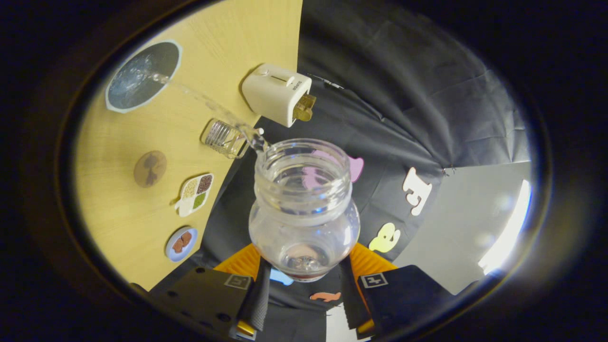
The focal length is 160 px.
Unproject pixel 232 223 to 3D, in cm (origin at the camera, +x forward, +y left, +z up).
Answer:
(69.7, 38.5, -27.2)

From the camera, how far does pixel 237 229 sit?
70.0 cm

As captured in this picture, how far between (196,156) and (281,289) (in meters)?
0.921

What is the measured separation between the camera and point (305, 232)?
77 millimetres

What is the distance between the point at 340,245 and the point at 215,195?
652 millimetres

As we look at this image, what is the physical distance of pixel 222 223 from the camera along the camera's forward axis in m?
0.683

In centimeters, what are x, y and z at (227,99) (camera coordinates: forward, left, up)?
(31.8, 20.9, 22.9)

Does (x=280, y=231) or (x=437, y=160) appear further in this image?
(x=437, y=160)

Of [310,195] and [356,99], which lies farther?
[356,99]

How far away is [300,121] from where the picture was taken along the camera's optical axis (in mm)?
806

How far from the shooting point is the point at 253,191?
0.744 meters

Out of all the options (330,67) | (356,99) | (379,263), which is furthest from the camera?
(356,99)

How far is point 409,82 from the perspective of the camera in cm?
48.9

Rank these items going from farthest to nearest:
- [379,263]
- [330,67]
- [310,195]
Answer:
1. [330,67]
2. [379,263]
3. [310,195]

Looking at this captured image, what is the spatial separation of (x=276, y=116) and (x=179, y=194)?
1.292 ft

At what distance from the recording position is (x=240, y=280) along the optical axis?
0.061 metres

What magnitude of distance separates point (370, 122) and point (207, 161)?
0.869 m

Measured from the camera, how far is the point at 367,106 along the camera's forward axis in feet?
2.675

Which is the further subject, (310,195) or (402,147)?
(402,147)

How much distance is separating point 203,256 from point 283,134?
0.916m

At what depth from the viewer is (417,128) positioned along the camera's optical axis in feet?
2.492

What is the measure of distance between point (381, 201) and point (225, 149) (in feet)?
2.668

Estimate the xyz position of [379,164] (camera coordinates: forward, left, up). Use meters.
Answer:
(0.829, -0.412, 0.085)
